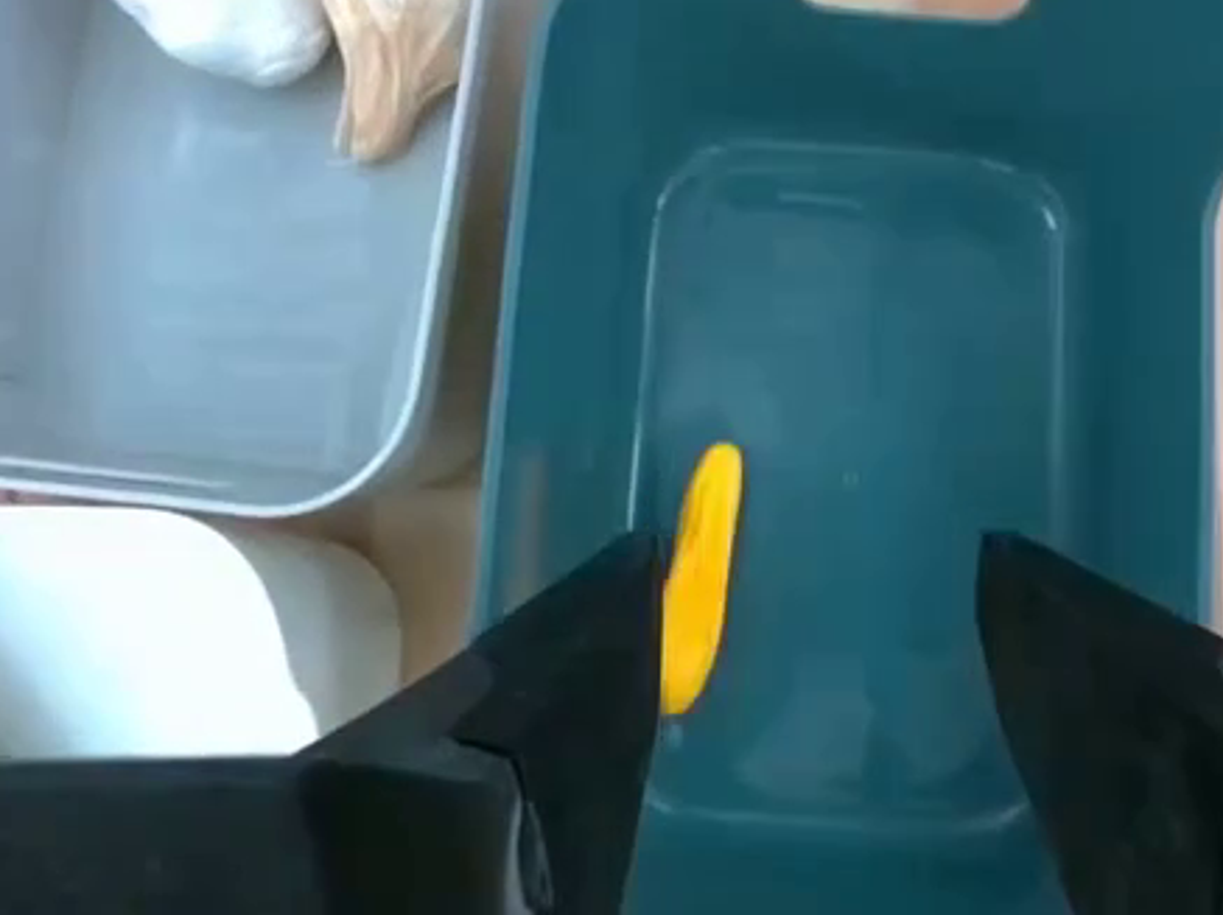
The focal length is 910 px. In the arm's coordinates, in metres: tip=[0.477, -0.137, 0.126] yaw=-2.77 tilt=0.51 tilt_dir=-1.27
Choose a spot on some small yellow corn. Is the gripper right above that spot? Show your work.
Small yellow corn: at (703, 575)
Going straight down, the gripper lands at: (760, 575)
Offset right in the image ≈ -0.015 m
Offset up in the image ≈ 0.000 m
Image right, in the arm's axes = (cos(yaw), sin(yaw)) = (cos(-2.77), sin(-2.77)) = (-0.932, -0.363)
Image up, in the arm's axes = (-sin(yaw), cos(yaw)) = (0.363, -0.932)
Move = offset right × image right + offset up × image up = -0.015 × (-0.932, -0.363) + 0.000 × (0.363, -0.932) = (0.014, 0.005) m
Target = tip + move = (0.477, -0.137) + (0.014, 0.005) = (0.491, -0.132) m
Length of the move = √(0.014² + 0.005²) = 0.015 m
Lined up (within 0.02 m)? 0.015 < 0.02, so yes
